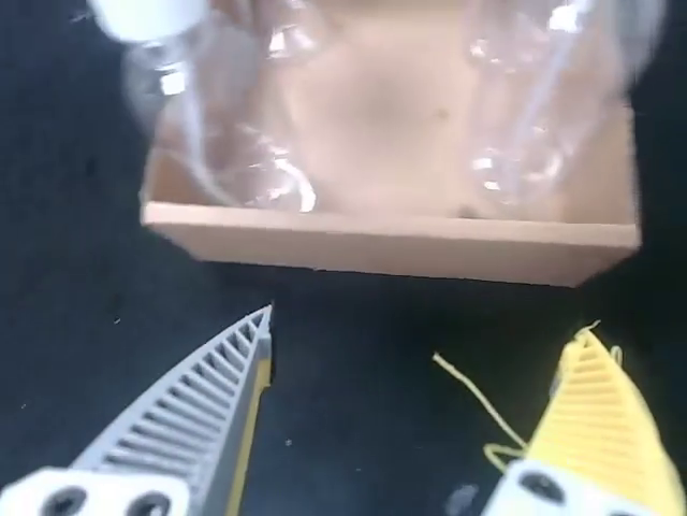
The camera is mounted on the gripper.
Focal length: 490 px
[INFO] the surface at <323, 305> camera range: 21.0 cm
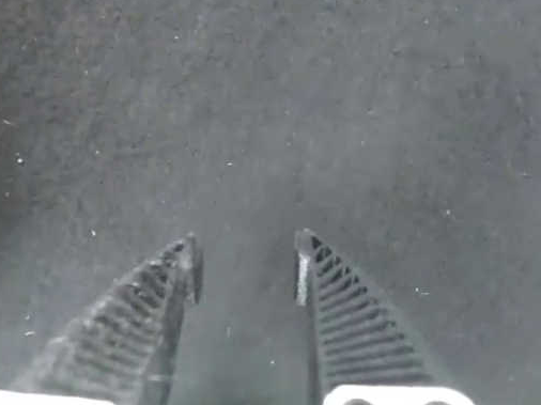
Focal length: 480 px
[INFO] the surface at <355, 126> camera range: 18.0 cm
